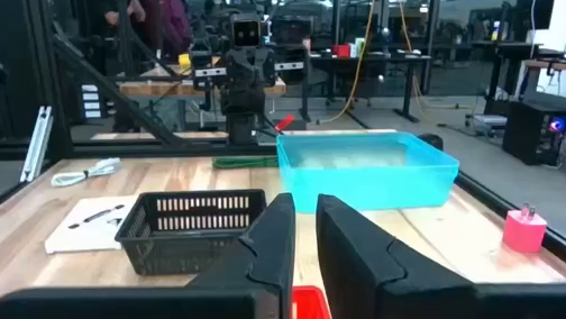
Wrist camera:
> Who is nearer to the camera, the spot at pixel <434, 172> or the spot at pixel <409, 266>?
spot at pixel <409, 266>
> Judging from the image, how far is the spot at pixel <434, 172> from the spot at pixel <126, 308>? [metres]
0.545
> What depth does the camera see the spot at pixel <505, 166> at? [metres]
3.105
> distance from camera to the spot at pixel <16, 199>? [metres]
0.552
